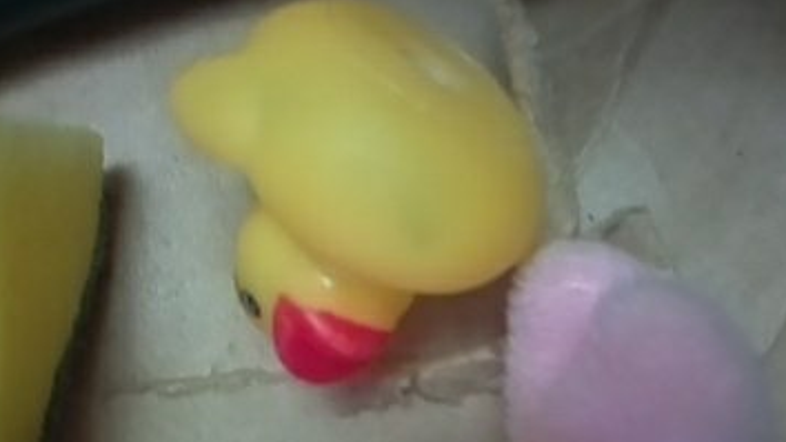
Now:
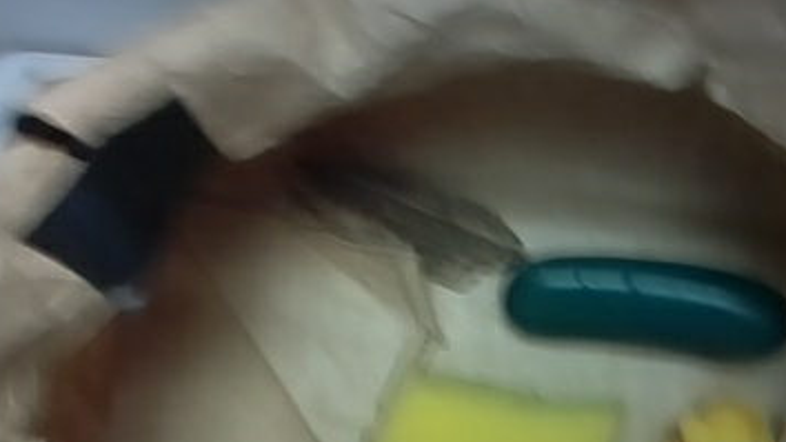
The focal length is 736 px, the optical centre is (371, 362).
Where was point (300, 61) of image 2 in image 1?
out of view
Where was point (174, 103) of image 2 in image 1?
out of view
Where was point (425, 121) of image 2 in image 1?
out of view
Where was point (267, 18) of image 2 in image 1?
out of view
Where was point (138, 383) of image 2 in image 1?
out of view
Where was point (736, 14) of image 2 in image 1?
out of view
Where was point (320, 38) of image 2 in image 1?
out of view
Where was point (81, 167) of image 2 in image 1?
out of view
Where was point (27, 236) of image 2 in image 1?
out of view
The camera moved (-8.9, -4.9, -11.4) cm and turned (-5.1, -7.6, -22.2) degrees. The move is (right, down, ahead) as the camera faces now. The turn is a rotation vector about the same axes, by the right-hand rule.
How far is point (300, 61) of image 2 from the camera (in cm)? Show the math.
Same point in image 1: out of view, so can't triangulate
Estimated depth ≈ 13.2 cm
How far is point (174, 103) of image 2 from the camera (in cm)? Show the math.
Same point in image 1: out of view, so can't triangulate
Estimated depth ≈ 13.3 cm
